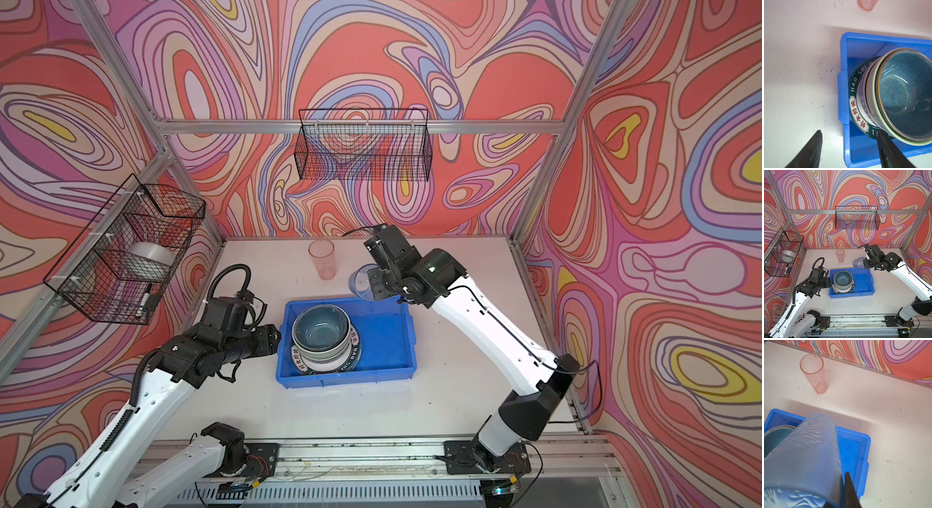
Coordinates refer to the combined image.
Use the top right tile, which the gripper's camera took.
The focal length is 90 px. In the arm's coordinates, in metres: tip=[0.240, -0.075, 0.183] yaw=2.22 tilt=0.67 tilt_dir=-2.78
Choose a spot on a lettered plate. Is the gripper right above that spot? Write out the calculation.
Lettered plate: pixel (853, 87)
Where the gripper would land: (839, 120)
Gap right in the picture ~ 0.038 m
Gap up in the picture ~ 0.062 m
Picture right, in the arm's axes = (cos(yaw), sin(yaw)) = (cos(2.22), sin(2.22)) = (-0.605, 0.797)
Picture up, in the arm's axes = (-sin(yaw), cos(yaw)) = (-0.797, -0.605)
Move = gap right * picture right + gap up * picture up = 0.038 * (-0.605, 0.797) + 0.062 * (-0.797, -0.605) = (-0.072, -0.007) m
Goal = tip + move = (0.240, -0.075) + (-0.072, -0.007) = (0.168, -0.082) m
Distance to move = sqrt((-0.072)**2 + (-0.007)**2) = 0.072 m
Lined up (within 0.02 m)? 0.072 >= 0.02, so no
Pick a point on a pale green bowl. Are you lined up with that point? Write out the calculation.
Pale green bowl: pixel (918, 143)
Where the gripper would land: (839, 120)
Gap right in the picture ~ 0.114 m
Gap up in the picture ~ -0.027 m
Picture right, in the arm's axes = (cos(yaw), sin(yaw)) = (cos(2.22), sin(2.22)) = (-0.605, 0.797)
Picture up, in the arm's axes = (-sin(yaw), cos(yaw)) = (-0.797, -0.605)
Move = gap right * picture right + gap up * picture up = 0.114 * (-0.605, 0.797) + (-0.027) * (-0.797, -0.605) = (-0.047, 0.107) m
Goal = tip + move = (0.240, -0.075) + (-0.047, 0.107) = (0.193, 0.032) m
Distance to move = sqrt((-0.047)**2 + 0.107**2) = 0.117 m
Lined up (within 0.02 m)? 0.117 >= 0.02, so no
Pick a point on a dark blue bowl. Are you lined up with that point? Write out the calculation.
Dark blue bowl: pixel (911, 94)
Where the gripper would land: (839, 120)
Gap right in the picture ~ 0.161 m
Gap up in the picture ~ 0.043 m
Picture right, in the arm's axes = (cos(yaw), sin(yaw)) = (cos(2.22), sin(2.22)) = (-0.605, 0.797)
Picture up, in the arm's axes = (-sin(yaw), cos(yaw)) = (-0.797, -0.605)
Move = gap right * picture right + gap up * picture up = 0.161 * (-0.605, 0.797) + 0.043 * (-0.797, -0.605) = (-0.132, 0.102) m
Goal = tip + move = (0.240, -0.075) + (-0.132, 0.102) = (0.108, 0.027) m
Distance to move = sqrt((-0.132)**2 + 0.102**2) = 0.167 m
Lined up (within 0.02 m)? 0.167 >= 0.02, so no
